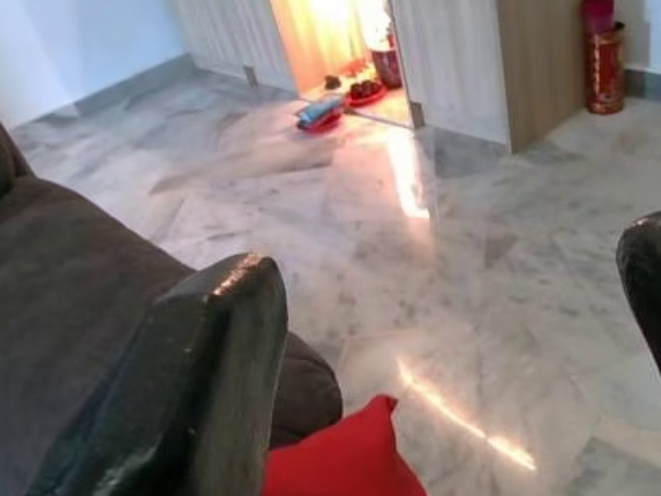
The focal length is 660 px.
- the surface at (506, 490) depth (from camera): 88.1 centimetres
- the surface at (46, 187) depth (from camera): 86.5 centimetres
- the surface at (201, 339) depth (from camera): 6.8 centimetres
